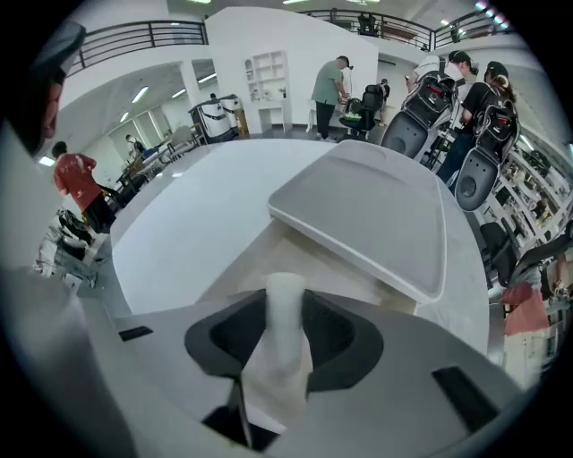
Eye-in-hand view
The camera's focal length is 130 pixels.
<question>Point x=328, y=103 or point x=199, y=115, farther from camera?
1. point x=199, y=115 2. point x=328, y=103</question>
<answer>1</answer>
<question>Point x=189, y=186 or point x=303, y=110, farther from camera?
1. point x=189, y=186 2. point x=303, y=110</question>
<answer>2</answer>
<question>Point x=312, y=124 or point x=214, y=171, farther from camera?
1. point x=214, y=171 2. point x=312, y=124</question>
<answer>2</answer>
<question>What is the depth value of point x=220, y=139?
1. 2.46 m 2. 3.91 m</question>
<answer>1</answer>
<question>I'd like to know the distance between point x=303, y=110 and point x=220, y=139.
1. 1.94 m 2. 2.91 m</question>
<answer>1</answer>
